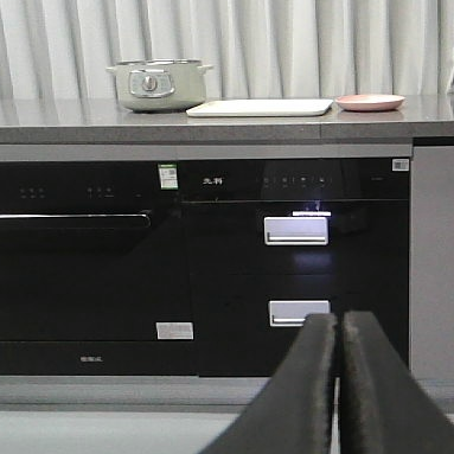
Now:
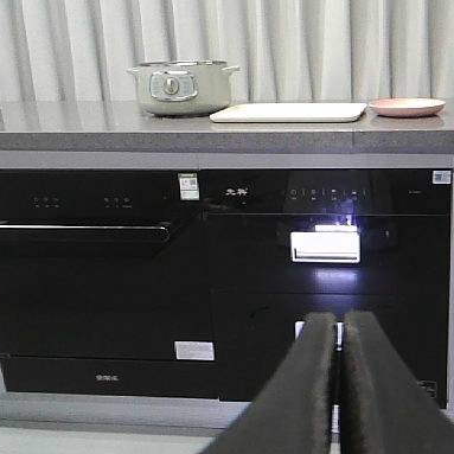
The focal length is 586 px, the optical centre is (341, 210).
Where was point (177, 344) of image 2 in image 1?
[158, 325]
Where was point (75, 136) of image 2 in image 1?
[60, 131]
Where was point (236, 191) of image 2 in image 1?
[213, 180]
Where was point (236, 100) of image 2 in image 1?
[210, 97]
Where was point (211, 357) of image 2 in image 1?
[191, 336]
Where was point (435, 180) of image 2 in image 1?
[395, 168]
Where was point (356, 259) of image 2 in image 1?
[324, 241]
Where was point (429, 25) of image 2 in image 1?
[390, 27]
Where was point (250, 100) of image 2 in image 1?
[224, 97]
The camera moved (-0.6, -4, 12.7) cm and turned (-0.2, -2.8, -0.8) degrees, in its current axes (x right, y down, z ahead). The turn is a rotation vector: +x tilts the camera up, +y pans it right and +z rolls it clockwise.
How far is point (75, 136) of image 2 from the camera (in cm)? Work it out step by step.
In image 1: (60, 131)
Lens distortion: small
Corrected for the turn = (60, 131) rotated by (0.2, 2.8, 0.8) degrees = (95, 127)
Disparity in x = 95 - 75 = 20 px
Pixels from centre = 95 - 341 = -246 px
Depth = (focal length × move right - pixels from centre × move ahead) / disparity = (586 × (-0.6) - (-246) × 12.7) / 20 = (-351.6 - (-3124.2)) / 20 = 2772.6 / 20 = 138.6 cm
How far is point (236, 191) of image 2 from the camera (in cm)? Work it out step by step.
In image 1: (213, 180)
Lens distortion: small
Corrected for the turn = (213, 180) rotated by (0.2, 2.8, 0.8) degrees = (243, 177)
Disparity in y = 177 - 191 = -14 px
Pixels from centre = 177 - 210 = -33 px
Depth = (focal length × move down - pixels from centre × move ahead) / disparity = (586 × (-4) - (-33) × 12.7) / (-14) = (-2344 - (-419.1)) / (-14) = -1924.9 / (-14) = 137.5 cm
